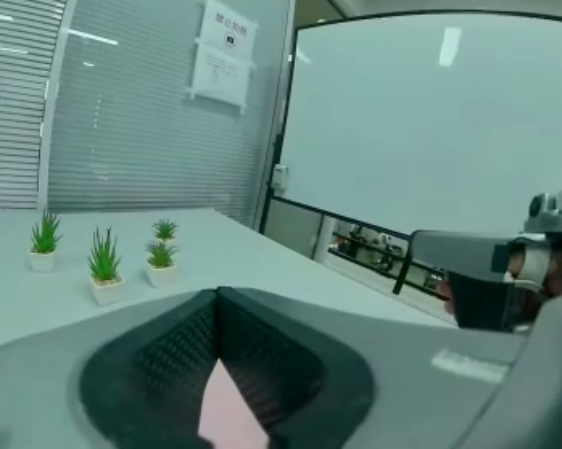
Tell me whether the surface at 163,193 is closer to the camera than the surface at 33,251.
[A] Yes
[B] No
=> B
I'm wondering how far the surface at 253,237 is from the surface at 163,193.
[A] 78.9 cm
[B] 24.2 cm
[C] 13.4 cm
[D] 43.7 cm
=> D
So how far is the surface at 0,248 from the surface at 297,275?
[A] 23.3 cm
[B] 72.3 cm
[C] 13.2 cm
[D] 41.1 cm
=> B
